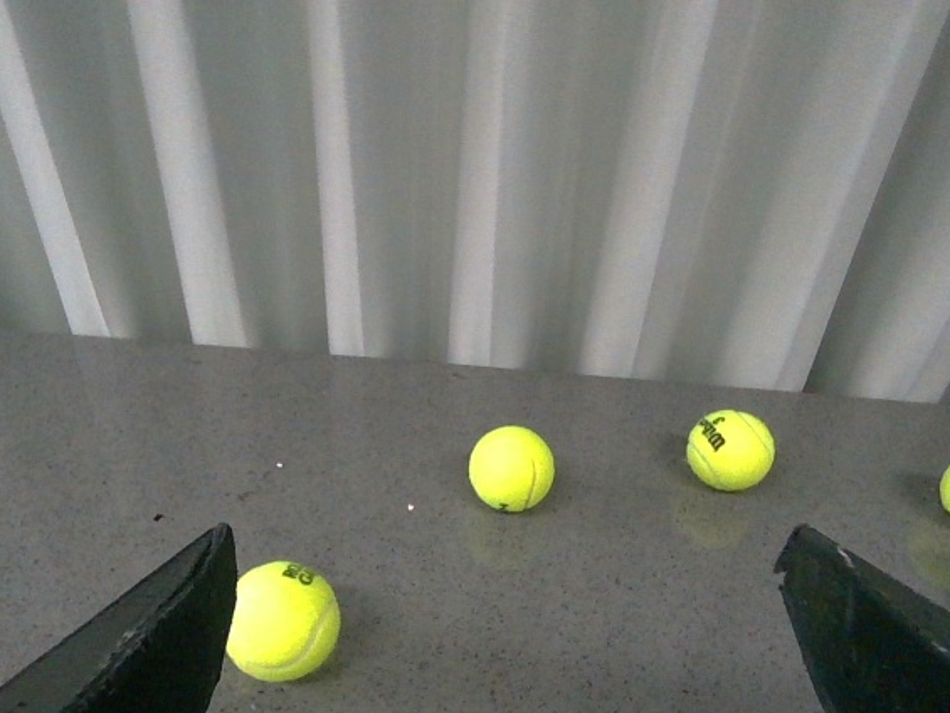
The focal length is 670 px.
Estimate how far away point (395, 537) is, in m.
0.499
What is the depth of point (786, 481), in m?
0.589
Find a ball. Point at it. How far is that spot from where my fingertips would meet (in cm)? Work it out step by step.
Where the fingertips would meet: at (502, 554), depth ≈ 10.2 cm
Ball: at (285, 623), depth ≈ 36.1 cm
Forward = object depth − fingertip depth = 36.1 − 10.2 = 25.9 cm
Right of the fingertips ≈ -9.4 cm
Down from the fingertips ≈ 9.2 cm
Distance = √(forward² + right² + down²) = √(25.9² + (-9.4)² + 9.2²) = 29.0 cm
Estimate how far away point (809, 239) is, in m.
0.633
